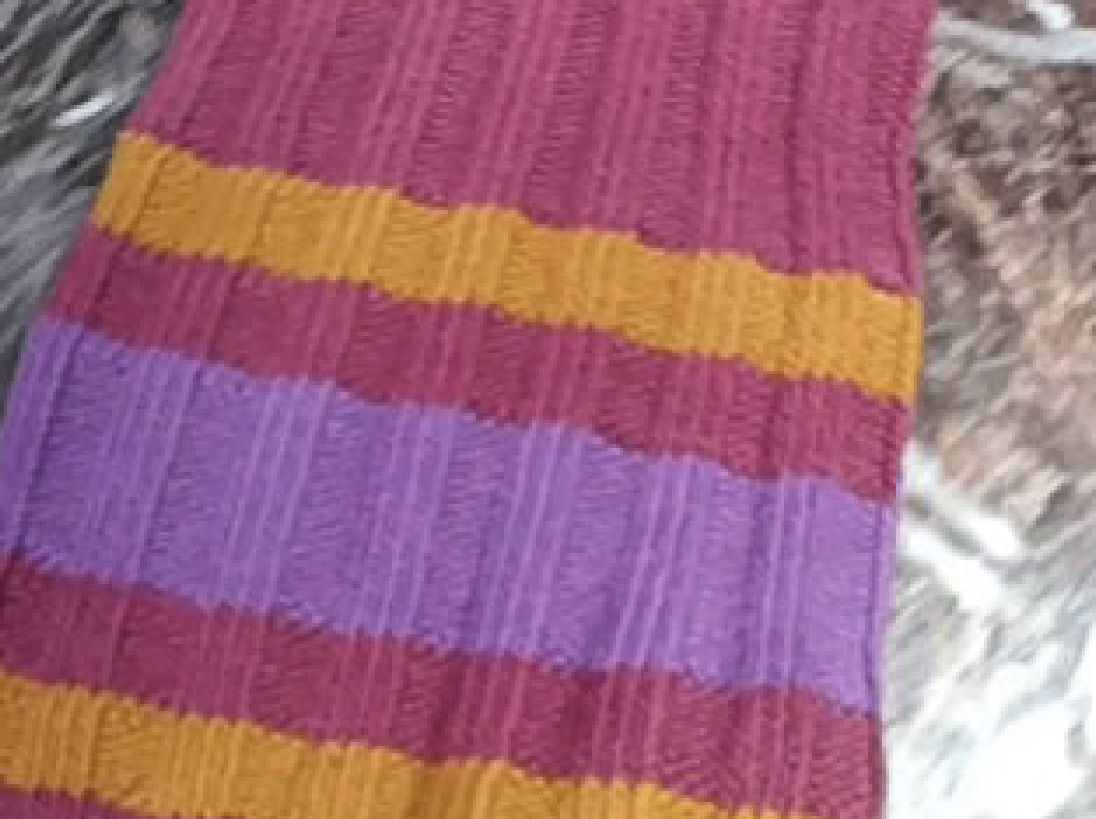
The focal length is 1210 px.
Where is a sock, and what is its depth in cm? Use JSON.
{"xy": [414, 617], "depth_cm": 10.2}
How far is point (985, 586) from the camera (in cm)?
10.6
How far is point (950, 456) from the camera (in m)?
0.11
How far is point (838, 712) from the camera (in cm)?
9.8
